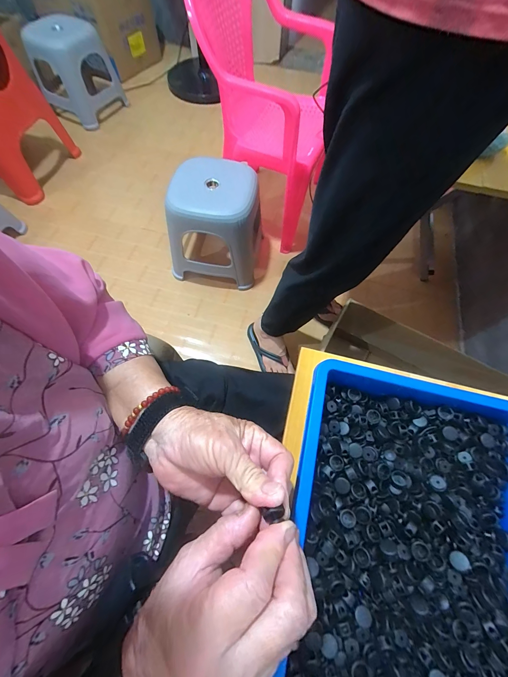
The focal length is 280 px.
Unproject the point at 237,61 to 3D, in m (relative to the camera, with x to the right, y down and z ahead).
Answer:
(-0.054, -0.886, 0.898)

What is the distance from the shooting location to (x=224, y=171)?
0.859 m

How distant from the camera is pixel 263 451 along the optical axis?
0.827 feet

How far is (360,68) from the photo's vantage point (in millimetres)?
285

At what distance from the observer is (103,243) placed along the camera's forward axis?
3.730 ft

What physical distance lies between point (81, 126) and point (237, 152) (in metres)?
1.135

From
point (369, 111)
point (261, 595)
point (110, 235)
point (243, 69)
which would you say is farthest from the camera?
point (110, 235)

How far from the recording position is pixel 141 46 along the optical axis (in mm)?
1542

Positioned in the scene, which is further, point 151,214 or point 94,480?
point 151,214

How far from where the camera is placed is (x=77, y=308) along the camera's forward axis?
0.265m

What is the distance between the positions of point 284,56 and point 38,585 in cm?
250.2

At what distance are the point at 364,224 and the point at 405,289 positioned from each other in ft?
2.654

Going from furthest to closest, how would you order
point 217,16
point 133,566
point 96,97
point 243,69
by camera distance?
point 96,97, point 243,69, point 217,16, point 133,566

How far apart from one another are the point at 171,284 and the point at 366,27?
901mm

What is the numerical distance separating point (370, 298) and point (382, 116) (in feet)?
2.616

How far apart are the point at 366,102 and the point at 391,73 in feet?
0.104

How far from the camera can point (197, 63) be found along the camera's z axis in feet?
4.739

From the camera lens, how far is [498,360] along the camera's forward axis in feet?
2.639

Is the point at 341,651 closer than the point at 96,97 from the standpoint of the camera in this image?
Yes

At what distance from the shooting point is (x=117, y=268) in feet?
3.470

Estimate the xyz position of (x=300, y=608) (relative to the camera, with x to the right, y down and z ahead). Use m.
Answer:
(0.027, 0.156, 0.162)

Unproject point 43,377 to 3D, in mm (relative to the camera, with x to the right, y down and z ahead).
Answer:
(-169, 31, 226)

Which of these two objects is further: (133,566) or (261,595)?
(133,566)
